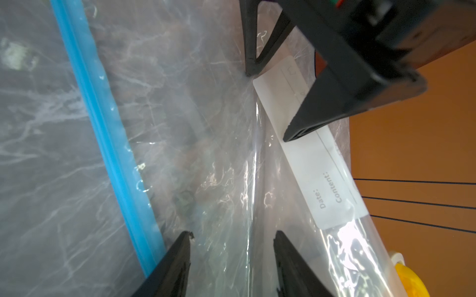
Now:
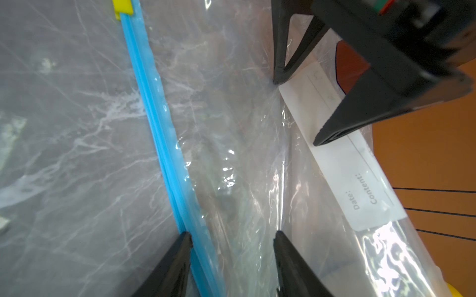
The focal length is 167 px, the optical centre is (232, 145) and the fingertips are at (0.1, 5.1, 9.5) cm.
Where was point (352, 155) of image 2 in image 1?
[320, 153]
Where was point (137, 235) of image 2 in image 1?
[81, 251]
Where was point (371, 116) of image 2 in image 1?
[331, 116]
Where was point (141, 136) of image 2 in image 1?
[84, 139]
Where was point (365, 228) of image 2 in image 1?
[330, 227]
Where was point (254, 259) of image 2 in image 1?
[222, 260]
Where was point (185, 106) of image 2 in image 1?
[141, 104]
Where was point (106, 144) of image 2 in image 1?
[36, 151]
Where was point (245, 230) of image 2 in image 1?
[212, 233]
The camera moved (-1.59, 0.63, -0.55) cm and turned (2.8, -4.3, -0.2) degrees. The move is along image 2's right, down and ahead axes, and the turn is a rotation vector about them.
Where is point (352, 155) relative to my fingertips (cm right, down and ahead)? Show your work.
Match in image 1: (320, 153)
Lens distortion: small
Without the rotation = (320, 153) rotated by (-2.8, 4.3, 0.2) degrees = (337, 162)
Parallax in x = 337 − 352 = -15 px
Pixels from centre = 337 − 232 = 105 px
Depth = (focal length × move right − pixels from centre × move ahead) ÷ parallax = (167 × (-1.59) − 105 × (-0.55)) ÷ (-15) = (-265.53 − (-57.75)) ÷ (-15) = -207.78 ÷ (-15) = 13.9 cm
Right of the camera = (x − centre x) × depth ÷ focal length = (352 − 232) × 13.9 ÷ 167 = 10.0 cm
Down from the camera = (y − centre y) × depth ÷ focal length = (155 − 145) × 13.9 ÷ 167 = 0.8 cm
Offset = (right, down, depth) − fingertips = (10.0, 0.8, 13.9) − (0.1, 5.1, 9.5) = (9.9, -4.3, 4.4) cm
Between the fingers? no
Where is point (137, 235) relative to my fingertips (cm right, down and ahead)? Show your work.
Match in image 1: (81, 251)
Lens distortion: small
Without the rotation = (81, 251) rotated by (-2.8, 4.3, 0.2) degrees = (98, 255)
Parallax in x = 98 − 137 = -39 px
Pixels from centre = 98 − 232 = -134 px
Depth = (focal length × move right − pixels from centre × move ahead) ÷ parallax = (167 × (-1.59) − (-134) × (-0.55)) ÷ (-39) = (-265.53 − 73.7) ÷ (-39) = -339.23 ÷ (-39) = 8.7 cm
Right of the camera ≈ -5.0 cm
Down from the camera ≈ 4.4 cm
Offset = (right, down, depth) − fingertips = (-5.0, 4.4, 8.7) − (0.1, 5.1, 9.5) = (-5.1, -0.7, -0.8) cm
Between the fingers? no
